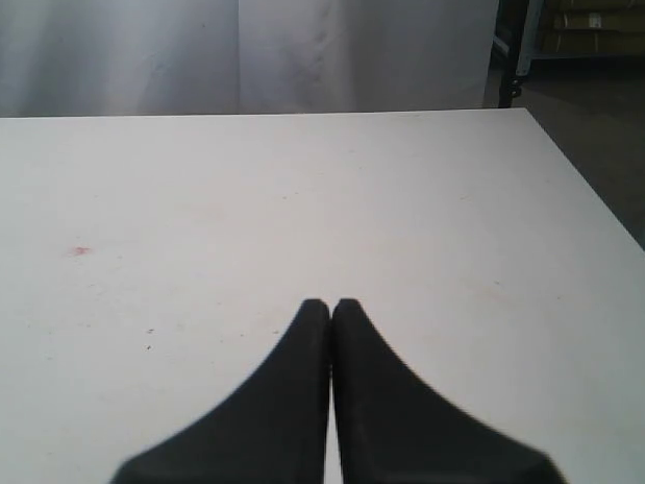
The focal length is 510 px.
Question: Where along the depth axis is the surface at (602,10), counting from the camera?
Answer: roughly 2329 mm

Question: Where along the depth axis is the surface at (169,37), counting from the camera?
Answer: roughly 759 mm

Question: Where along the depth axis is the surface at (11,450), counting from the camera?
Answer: roughly 295 mm

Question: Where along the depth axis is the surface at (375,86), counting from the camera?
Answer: roughly 822 mm

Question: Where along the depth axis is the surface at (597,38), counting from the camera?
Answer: roughly 2401 mm

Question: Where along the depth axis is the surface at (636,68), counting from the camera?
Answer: roughly 2632 mm

